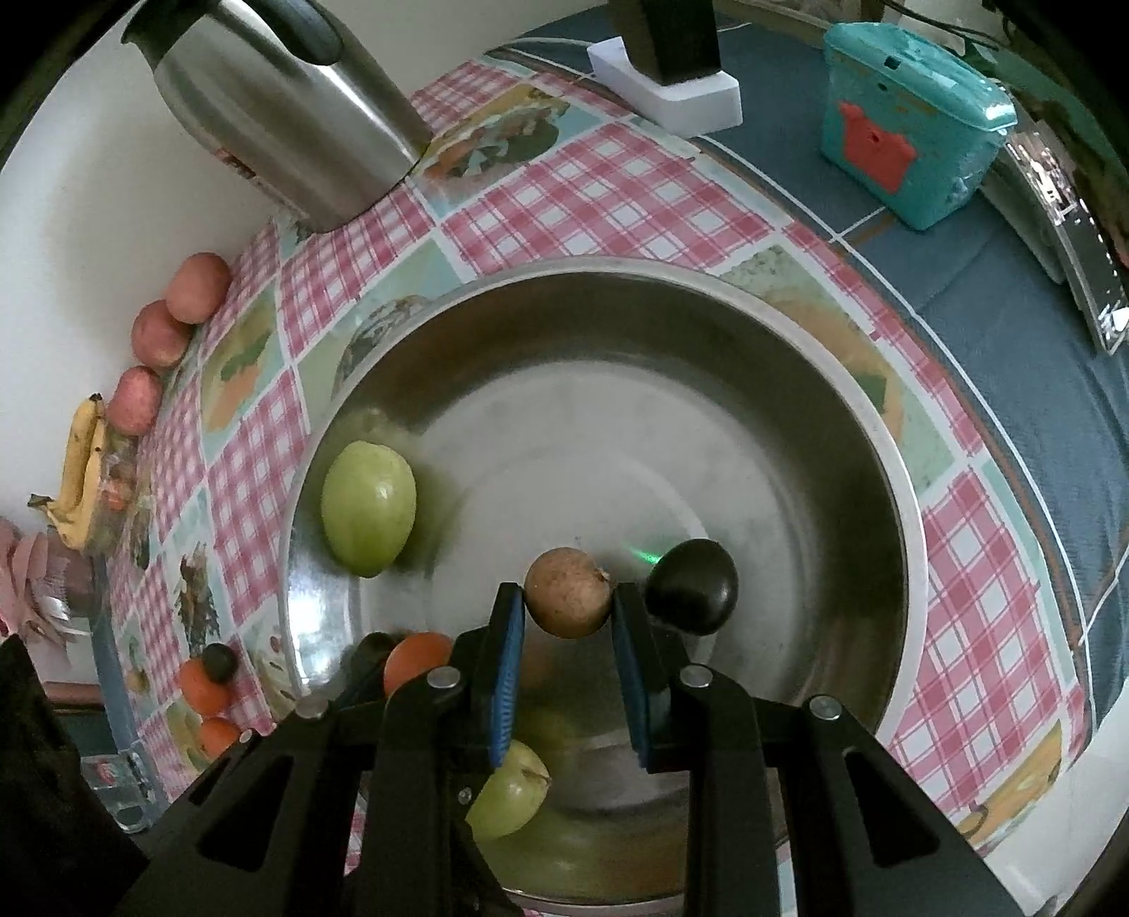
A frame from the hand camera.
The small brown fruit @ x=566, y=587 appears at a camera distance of 117 millimeters.
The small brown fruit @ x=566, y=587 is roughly 26 millimeters across.
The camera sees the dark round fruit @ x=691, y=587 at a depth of 117 millimeters.
